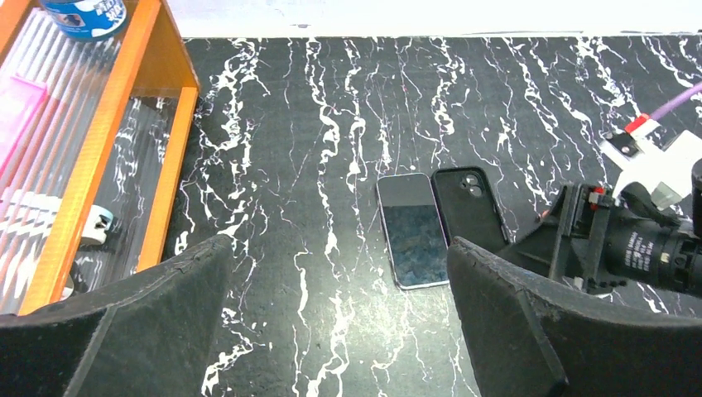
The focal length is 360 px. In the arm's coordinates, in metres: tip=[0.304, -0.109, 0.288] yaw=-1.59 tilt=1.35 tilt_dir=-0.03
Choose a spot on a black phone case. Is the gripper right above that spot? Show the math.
Black phone case: at (468, 212)
Going straight down, the gripper lands at: (322, 330)
Error right in the picture ≈ 0.182 m
Error up in the picture ≈ 0.144 m
Picture right, in the arm's axes = (cos(yaw), sin(yaw)) = (cos(-1.59), sin(-1.59)) = (-0.019, -1.000)
Picture up, in the arm's axes = (-sin(yaw), cos(yaw)) = (1.000, -0.019)
Move = error right × picture right + error up × picture up = 0.182 × (-0.019, -1.000) + 0.144 × (1.000, -0.019) = (0.141, -0.185) m
Goal = tip + move = (0.304, -0.109) + (0.141, -0.185) = (0.445, -0.294) m
Distance to move = √(0.141² + (-0.185)²) = 0.233 m
Lined up (within 0.02 m)? 0.233 ≥ 0.02, so no
